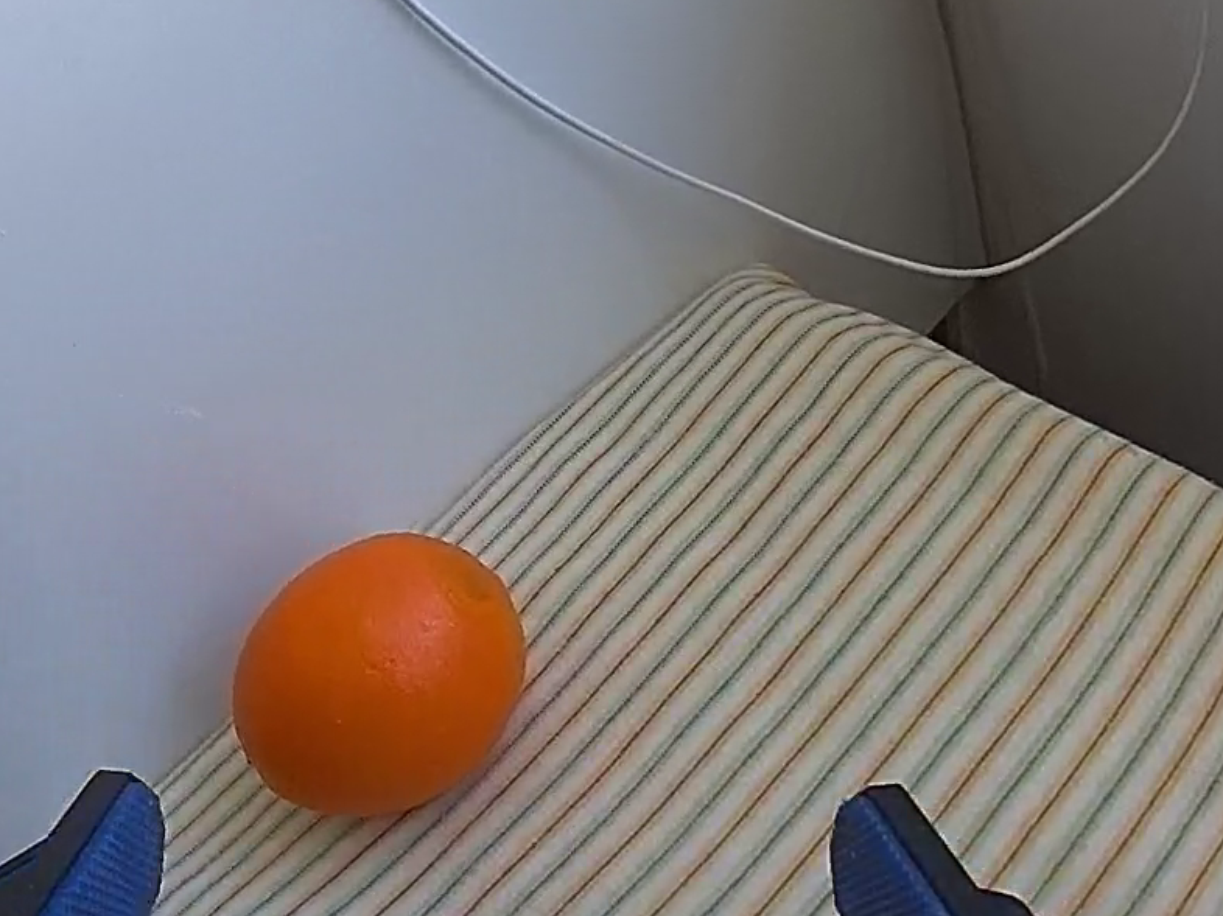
**Is the orange fruit near (375,677) less wide than 100 millimeters?**
yes

**right or left: to end up in the horizontal centre of the frame, which way does the orange fruit near (375,677) move?**
right

